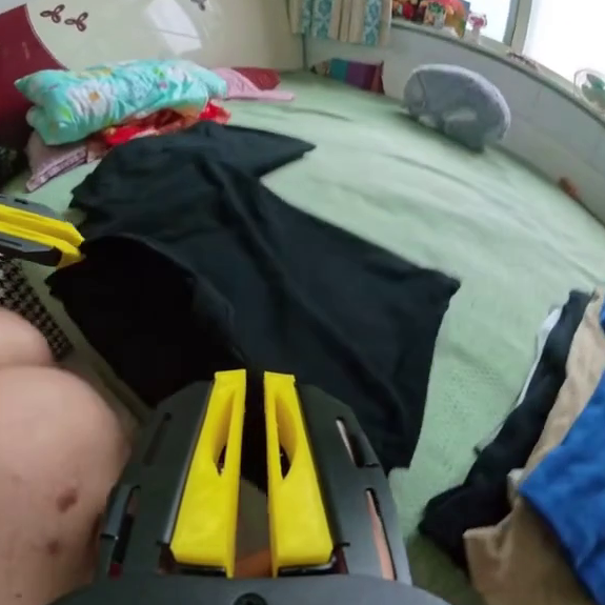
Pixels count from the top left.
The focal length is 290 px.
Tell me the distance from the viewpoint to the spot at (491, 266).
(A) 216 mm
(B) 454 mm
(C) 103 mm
B
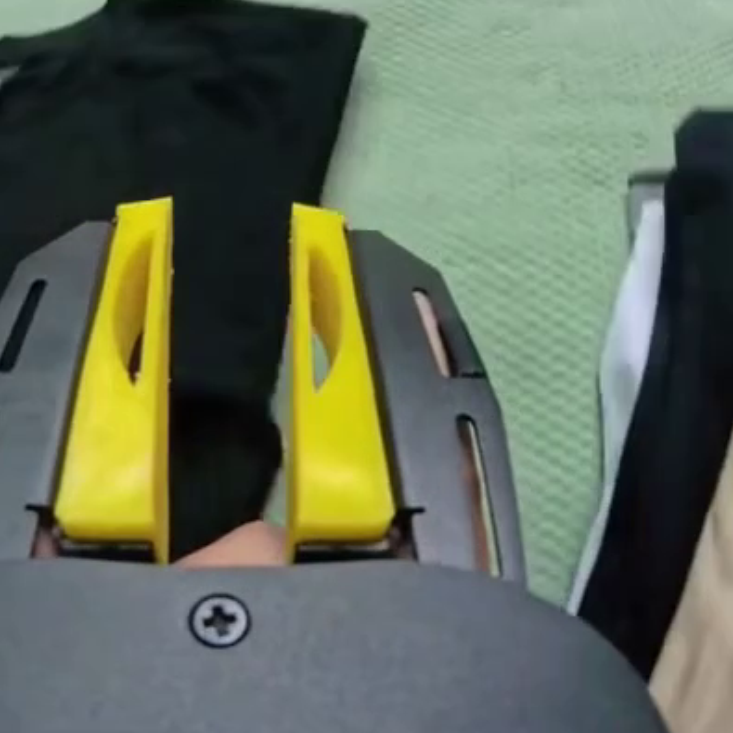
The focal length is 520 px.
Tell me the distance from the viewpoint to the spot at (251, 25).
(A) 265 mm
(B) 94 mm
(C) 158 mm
A
